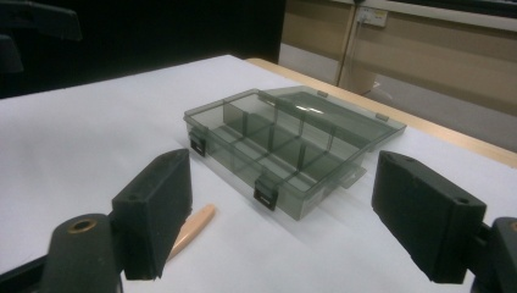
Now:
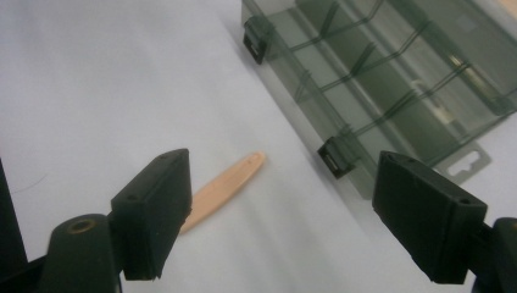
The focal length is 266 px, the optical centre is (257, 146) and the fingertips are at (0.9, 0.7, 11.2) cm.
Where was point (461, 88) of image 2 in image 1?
[340, 143]
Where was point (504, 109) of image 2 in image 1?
[364, 144]
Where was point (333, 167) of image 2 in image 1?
[267, 203]
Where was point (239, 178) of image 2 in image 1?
[196, 223]
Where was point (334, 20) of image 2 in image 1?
[249, 124]
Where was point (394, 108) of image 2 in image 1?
[303, 163]
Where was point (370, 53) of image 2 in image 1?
[273, 133]
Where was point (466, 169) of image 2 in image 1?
[353, 177]
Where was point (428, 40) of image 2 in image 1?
[310, 123]
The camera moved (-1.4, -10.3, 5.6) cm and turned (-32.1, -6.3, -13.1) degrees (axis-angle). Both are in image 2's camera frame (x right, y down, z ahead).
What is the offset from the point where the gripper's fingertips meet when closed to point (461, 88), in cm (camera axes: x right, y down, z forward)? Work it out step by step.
Same point in image 1: (340, 143)
Lens distortion: small
Without the rotation = (340, 143) rotated by (32.1, 6.3, 13.1) degrees = (409, 2)
Parallax in y = 2 − 88 = -86 px
Pixels from centre = 2 − 146 = -144 px
Depth = (focal length × move down − pixels from centre × move ahead) / parallax = (266 × (-10.3) − (-144) × 5.6) / (-86) = (-2739.8 − (-806.4)) / (-86) = -1933.4 / (-86) = 22.5 cm
Right of the camera = (x − centre x) × depth / focal length = (461 − 257) × 22.5 / 266 = 17.3 cm
Down from the camera = (y − centre y) × depth / focal length = (88 − 146) × 22.5 / 266 = -4.9 cm
From the fingertips = (right, down, depth) − fingertips = (17.3, -4.9, 22.5) − (0.9, 0.7, 11.2) = (16.4, -5.6, 11.3) cm
If I closed now, would that point be between the fingertips? no
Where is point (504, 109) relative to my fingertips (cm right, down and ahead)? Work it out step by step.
Same point in image 1: (364, 144)
Lens distortion: small
Without the rotation = (364, 144) rotated by (32.1, 6.3, 13.1) degrees = (437, 10)
Parallax in y = 10 − 109 = -99 px
Pixels from centre = 10 − 146 = -136 px
Depth = (focal length × move down − pixels from centre × move ahead) / parallax = (266 × (-10.3) − (-136) × 5.6) / (-99) = (-2739.8 − (-761.6)) / (-99) = -1978.2 / (-99) = 20.0 cm
Right of the camera = (x − centre x) × depth / focal length = (504 − 257) × 20.0 / 266 = 18.6 cm
Down from the camera = (y − centre y) × depth / focal length = (109 − 146) × 20.0 / 266 = -2.8 cm
From the fingertips = (right, down, depth) − fingertips = (18.6, -2.8, 20.0) − (0.9, 0.7, 11.2) = (17.7, -3.5, 8.8) cm
If I closed now, would that point be between the fingertips? no
